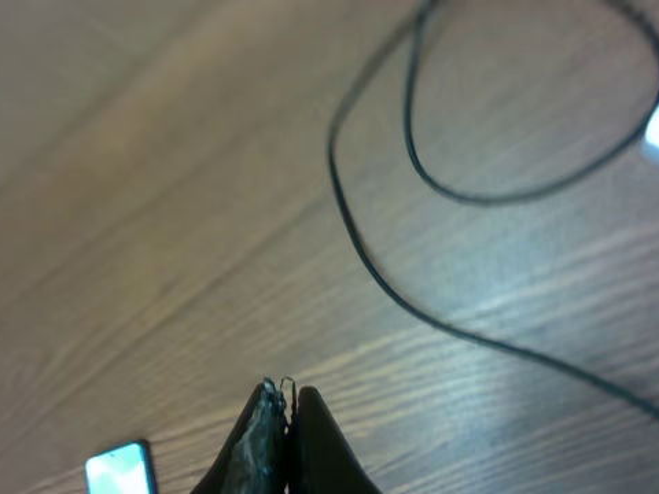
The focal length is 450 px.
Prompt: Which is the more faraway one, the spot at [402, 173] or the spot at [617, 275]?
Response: the spot at [402, 173]

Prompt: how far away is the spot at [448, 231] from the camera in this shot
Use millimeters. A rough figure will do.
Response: 310 millimetres

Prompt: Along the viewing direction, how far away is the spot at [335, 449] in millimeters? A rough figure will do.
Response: 65 millimetres

